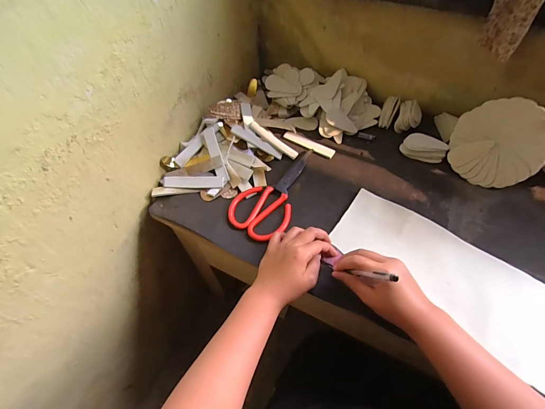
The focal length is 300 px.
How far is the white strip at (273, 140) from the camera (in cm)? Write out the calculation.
Edge pixels: (250, 123), (297, 156)
Actual size parallel to the image plane: about 10.9 cm
Size in pixels = sqrt((297 - 250)^2 + (156 - 123)^2) = 57 px
Distance from the camera = focal length * actual size / size in pixels = 300 * 10.9 / 57 = 57.4 cm
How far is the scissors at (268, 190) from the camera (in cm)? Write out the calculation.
Edge pixels: (228, 208), (310, 156)
Actual size parallel to the image plane: about 17.0 cm
Size in pixels = sqrt((310 - 228)^2 + (208 - 156)^2) = 97 px
Distance from the camera = focal length * actual size / size in pixels = 300 * 17.0 / 97 = 52.6 cm
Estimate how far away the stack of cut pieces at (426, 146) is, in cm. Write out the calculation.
Edge pixels: (401, 143), (445, 155)
Actual size parallel to the image plane: about 8.4 cm
Size in pixels = sqrt((445 - 401)^2 + (155 - 143)^2) = 46 px
Distance from the camera = focal length * actual size / size in pixels = 300 * 8.4 / 46 = 54.8 cm
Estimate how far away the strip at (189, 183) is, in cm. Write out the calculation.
Edge pixels: (162, 182), (224, 182)
Actual size parallel to the image plane: about 11.1 cm
Size in pixels = 224 - 162 = 62 px
Distance from the camera = focal length * actual size / size in pixels = 300 * 11.1 / 62 = 53.7 cm
